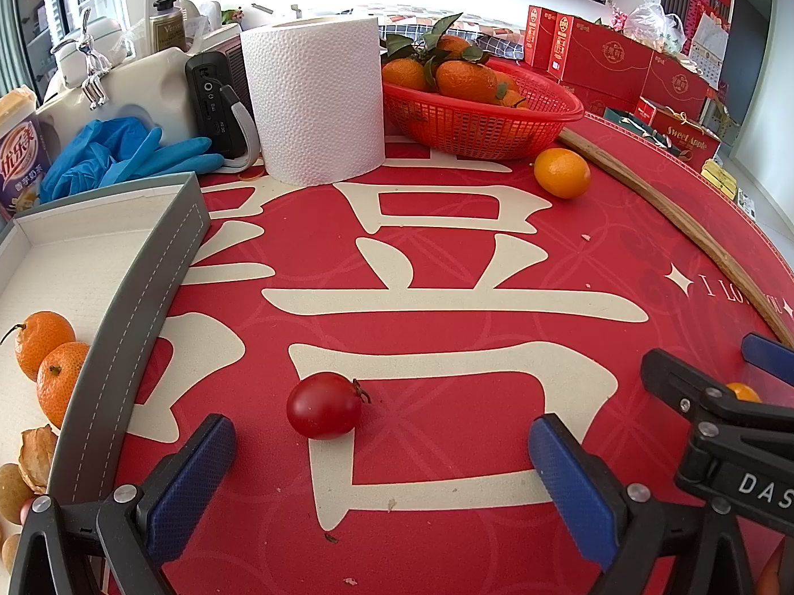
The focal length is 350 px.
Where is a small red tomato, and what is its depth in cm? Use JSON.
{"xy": [325, 407], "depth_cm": 10.0}
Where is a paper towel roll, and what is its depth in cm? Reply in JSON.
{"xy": [316, 102], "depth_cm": 15.8}
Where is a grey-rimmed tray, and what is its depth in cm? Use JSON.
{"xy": [123, 324], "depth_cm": 10.6}
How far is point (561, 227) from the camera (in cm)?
18.0
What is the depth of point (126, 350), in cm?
10.8
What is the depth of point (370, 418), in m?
0.117
